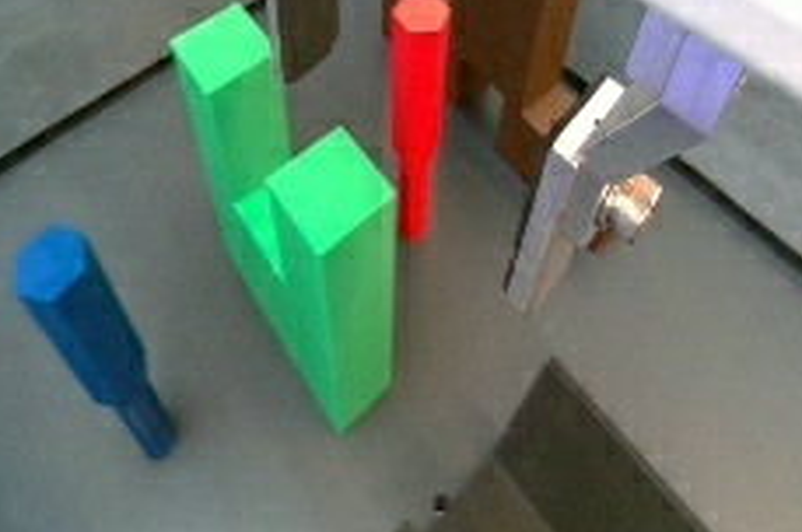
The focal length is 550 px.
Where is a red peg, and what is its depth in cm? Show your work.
Pixel: (422, 22)
Edges: (393, 113), (443, 113)
Span in the image = 443 - 393 = 50 px
True span ≈ 2.1 cm
Depth = focal length * true span / span in the image = 550 * 2.1 / 50 = 23.1 cm
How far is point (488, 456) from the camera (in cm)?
23.0
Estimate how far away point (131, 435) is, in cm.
24.3
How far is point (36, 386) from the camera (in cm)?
25.5
